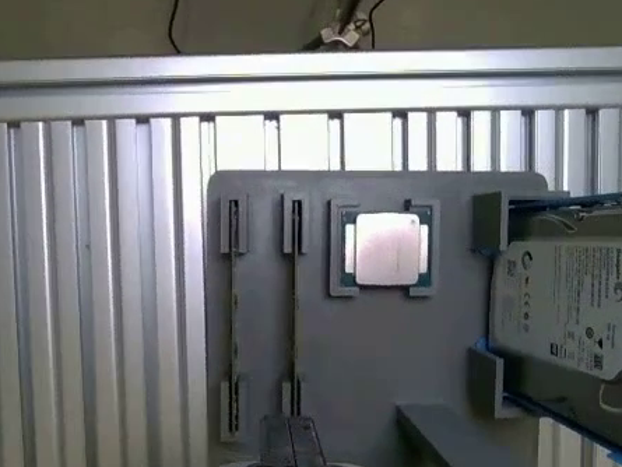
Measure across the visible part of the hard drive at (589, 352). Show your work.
Physical size: about 10.0 cm
Edge pixels: (589, 207), (589, 432)
Apparent size = 432 - 207 = 225 px
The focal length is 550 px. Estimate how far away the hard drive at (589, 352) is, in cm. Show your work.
Distance = focal length * physical size / apparent size = 550 * 10.0 / 225 = 24.4 cm
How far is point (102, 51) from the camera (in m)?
1.173
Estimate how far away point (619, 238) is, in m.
0.223
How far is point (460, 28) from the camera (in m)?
1.164
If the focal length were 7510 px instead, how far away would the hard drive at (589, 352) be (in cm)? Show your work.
Distance = focal length * physical size / apparent size = 7510 * 10.0 / 225 = 333.8 cm
